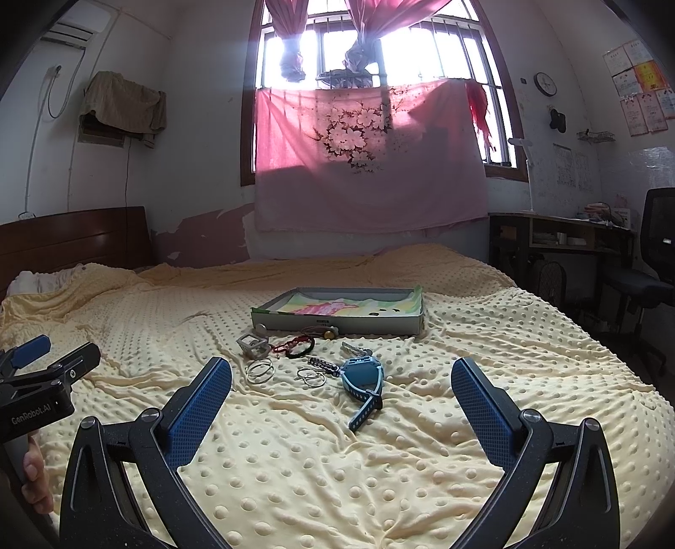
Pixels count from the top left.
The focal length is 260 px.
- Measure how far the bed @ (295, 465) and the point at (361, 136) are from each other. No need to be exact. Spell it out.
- one hundred forty-nine centimetres
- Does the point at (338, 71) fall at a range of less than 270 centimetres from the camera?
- yes
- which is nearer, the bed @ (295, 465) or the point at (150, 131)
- the bed @ (295, 465)
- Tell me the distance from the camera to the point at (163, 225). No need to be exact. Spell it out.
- one hundred fifty-six centimetres
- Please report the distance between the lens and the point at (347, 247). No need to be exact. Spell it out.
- one hundred forty-four centimetres
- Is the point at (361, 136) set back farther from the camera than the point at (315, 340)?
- yes
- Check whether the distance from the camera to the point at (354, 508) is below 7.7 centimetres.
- no
